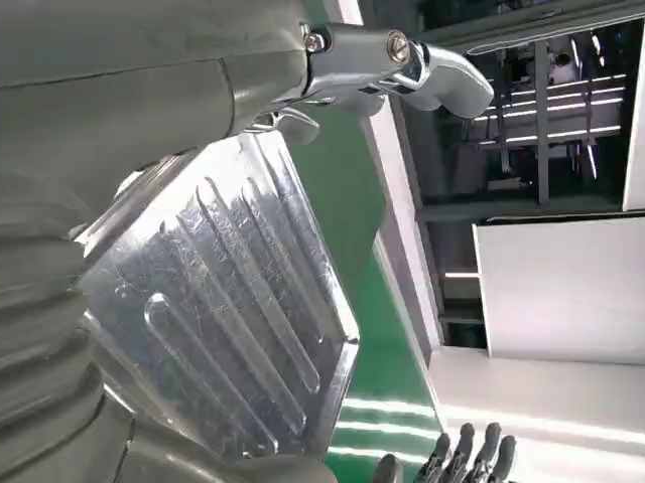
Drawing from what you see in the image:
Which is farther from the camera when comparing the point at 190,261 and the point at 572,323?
the point at 572,323

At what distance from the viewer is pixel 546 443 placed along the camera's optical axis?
2311 millimetres

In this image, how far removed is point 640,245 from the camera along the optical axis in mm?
2111

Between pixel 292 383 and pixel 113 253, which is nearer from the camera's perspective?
pixel 113 253

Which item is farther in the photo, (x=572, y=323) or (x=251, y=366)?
(x=572, y=323)

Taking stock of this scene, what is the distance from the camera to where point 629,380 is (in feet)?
7.648

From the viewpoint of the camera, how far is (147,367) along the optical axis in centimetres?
21.9

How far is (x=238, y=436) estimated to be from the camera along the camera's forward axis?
11.41 inches

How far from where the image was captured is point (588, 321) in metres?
2.376

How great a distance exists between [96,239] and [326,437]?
26.3 centimetres

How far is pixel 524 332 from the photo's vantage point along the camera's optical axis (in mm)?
2569

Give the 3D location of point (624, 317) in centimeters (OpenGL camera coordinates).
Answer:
(161.6, -40.8, -228.3)

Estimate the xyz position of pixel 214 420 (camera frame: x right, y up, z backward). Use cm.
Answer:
(-6.7, -11.1, -26.7)

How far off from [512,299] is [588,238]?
0.534 meters

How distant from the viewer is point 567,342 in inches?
97.61

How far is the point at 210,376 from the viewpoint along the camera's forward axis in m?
0.266

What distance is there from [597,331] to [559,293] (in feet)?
0.994

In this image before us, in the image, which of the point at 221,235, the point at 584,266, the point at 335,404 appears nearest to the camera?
the point at 221,235

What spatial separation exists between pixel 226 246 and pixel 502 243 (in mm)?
2359

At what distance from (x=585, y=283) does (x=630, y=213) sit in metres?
0.428

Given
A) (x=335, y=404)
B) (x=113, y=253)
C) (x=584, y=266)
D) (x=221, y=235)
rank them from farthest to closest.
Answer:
(x=584, y=266)
(x=335, y=404)
(x=221, y=235)
(x=113, y=253)

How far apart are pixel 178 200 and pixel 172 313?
63 mm

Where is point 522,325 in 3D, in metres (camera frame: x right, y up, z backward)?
(1.189, -0.501, -2.551)
